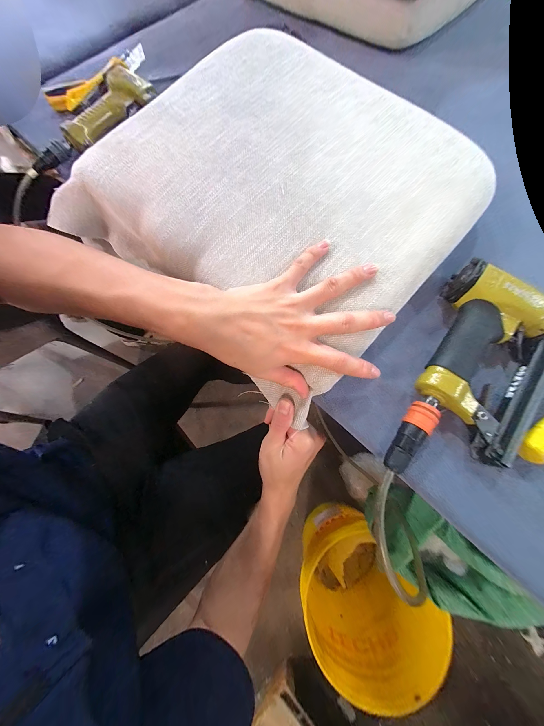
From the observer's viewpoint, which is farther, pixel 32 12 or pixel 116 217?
pixel 32 12

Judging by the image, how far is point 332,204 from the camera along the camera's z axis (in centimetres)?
26.4

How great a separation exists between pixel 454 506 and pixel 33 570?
13.93 inches

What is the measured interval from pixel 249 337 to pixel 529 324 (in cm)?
30.6

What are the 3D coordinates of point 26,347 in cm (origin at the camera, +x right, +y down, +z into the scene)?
(-74.5, -4.6, 70.1)

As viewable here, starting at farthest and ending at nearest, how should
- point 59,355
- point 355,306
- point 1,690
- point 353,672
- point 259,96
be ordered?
point 59,355, point 353,672, point 259,96, point 355,306, point 1,690

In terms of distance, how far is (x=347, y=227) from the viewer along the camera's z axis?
0.256 m

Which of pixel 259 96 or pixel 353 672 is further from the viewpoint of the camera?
pixel 353 672

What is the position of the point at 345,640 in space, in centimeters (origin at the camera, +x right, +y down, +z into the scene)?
(19.2, 72.7, 60.5)

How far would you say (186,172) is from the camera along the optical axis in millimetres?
280

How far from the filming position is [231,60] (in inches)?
12.25

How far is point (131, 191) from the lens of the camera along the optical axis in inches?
10.98

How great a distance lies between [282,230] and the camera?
0.854 feet

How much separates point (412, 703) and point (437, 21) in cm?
136.0

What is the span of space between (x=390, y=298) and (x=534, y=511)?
25.2 cm

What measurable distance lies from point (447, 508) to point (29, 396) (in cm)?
151.5

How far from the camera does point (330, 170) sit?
0.276 m

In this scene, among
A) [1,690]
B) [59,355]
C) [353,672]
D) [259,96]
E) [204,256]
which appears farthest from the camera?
[59,355]

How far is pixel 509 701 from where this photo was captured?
757 mm

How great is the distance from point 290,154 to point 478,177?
0.222 meters

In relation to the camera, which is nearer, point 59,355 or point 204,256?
point 204,256

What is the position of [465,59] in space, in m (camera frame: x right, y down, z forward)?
(0.386, -0.604, 0.460)

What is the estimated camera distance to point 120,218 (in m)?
0.297
